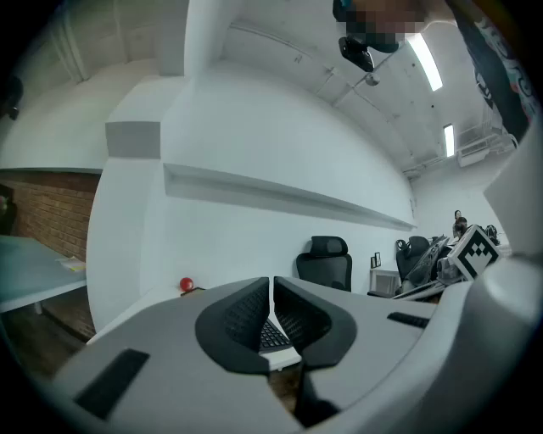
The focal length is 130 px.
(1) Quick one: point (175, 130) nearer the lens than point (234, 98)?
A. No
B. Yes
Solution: B.
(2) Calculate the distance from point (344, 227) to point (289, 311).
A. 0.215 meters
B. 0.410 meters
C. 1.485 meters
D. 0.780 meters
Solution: C.
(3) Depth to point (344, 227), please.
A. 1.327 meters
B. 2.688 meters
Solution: A.
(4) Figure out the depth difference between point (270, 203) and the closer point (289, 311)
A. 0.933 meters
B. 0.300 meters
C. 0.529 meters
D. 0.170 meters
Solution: A.
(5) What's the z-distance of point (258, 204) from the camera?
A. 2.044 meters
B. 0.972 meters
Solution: B.
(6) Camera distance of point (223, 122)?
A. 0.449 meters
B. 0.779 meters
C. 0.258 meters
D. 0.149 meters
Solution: B.
